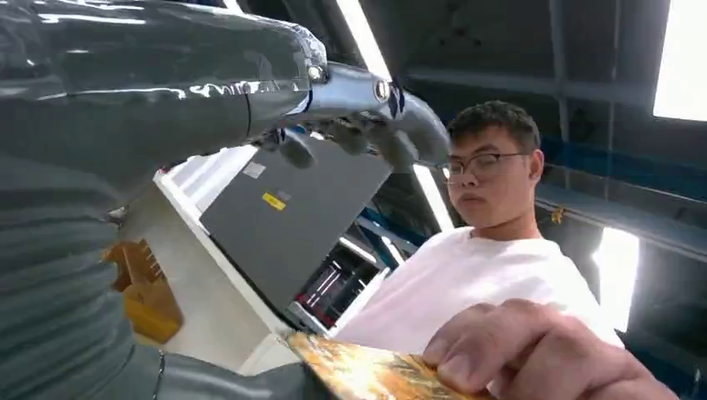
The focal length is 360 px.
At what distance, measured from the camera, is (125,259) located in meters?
0.734

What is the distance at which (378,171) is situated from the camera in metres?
0.501

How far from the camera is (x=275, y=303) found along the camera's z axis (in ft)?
1.612

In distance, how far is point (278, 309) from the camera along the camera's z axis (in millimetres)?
488
